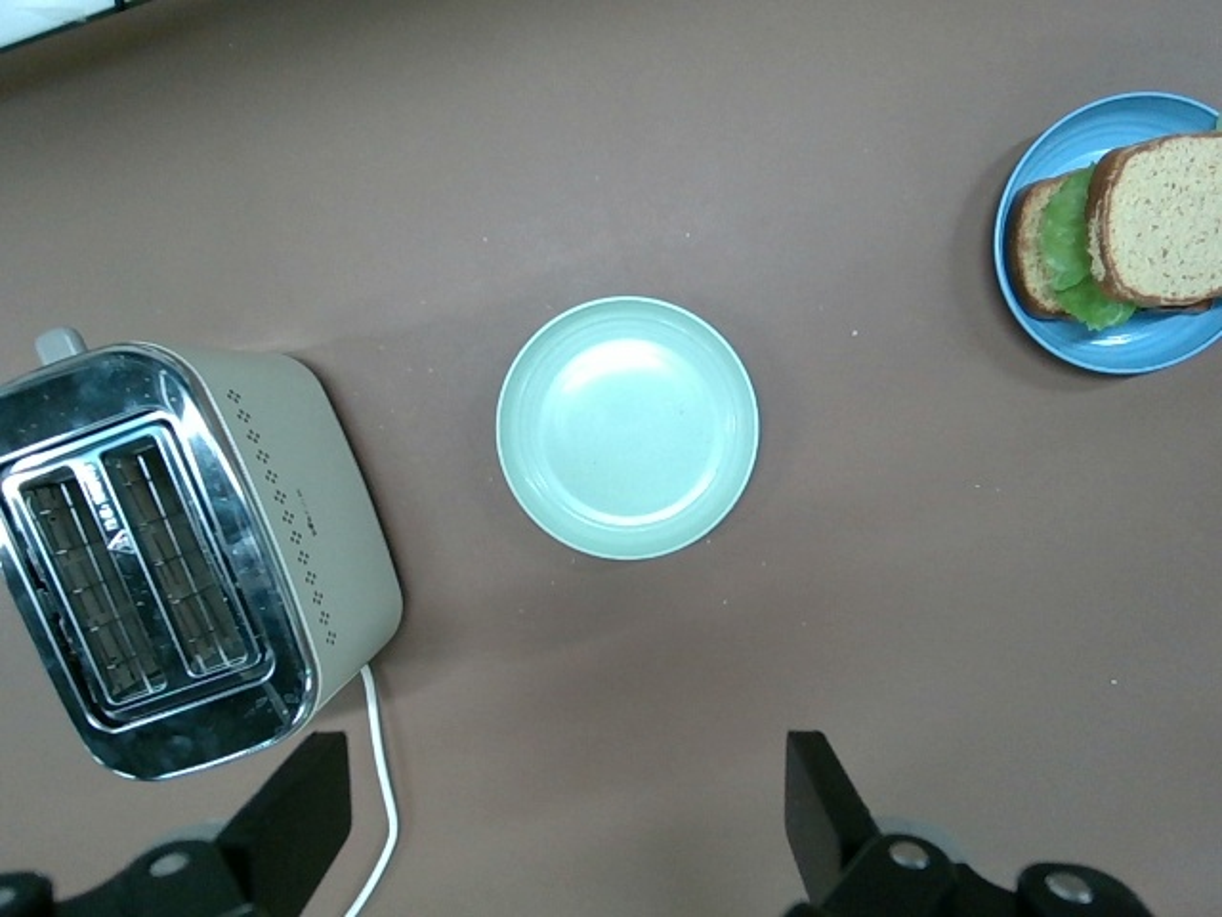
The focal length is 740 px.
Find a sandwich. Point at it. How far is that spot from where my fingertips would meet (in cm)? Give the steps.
Where the fingertips would meet: pixel (570, 746), depth ≈ 16.4 cm
Sandwich: pixel (1146, 220), depth ≈ 48.3 cm
Ahead = object depth - fingertip depth = 48.3 - 16.4 = 31.9 cm
Right of the fingertips ≈ 35.9 cm
Down from the fingertips ≈ -22.4 cm
Total distance = √(ahead² + right² + down²) = √(31.9² + 35.9² + (-22.4)²) = 53.0 cm
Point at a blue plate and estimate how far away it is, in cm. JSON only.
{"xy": [1146, 344], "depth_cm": 55.2}
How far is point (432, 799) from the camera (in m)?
0.62
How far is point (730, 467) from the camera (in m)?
0.57
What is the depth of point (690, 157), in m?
0.56
